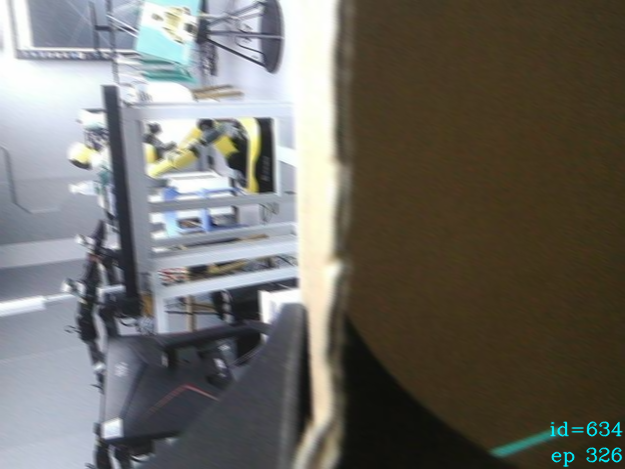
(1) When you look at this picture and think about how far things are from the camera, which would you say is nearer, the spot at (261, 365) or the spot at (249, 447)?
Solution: The spot at (249, 447).
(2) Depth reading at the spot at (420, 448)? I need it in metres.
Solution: Approximately 0.061 m.
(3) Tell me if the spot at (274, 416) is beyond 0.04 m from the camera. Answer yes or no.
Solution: Yes.
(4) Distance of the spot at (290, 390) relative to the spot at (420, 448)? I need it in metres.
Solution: Approximately 0.024 m.
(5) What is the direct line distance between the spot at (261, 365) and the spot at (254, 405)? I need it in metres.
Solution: Approximately 0.013 m.
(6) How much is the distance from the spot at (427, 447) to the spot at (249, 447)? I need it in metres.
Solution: Approximately 0.022 m.
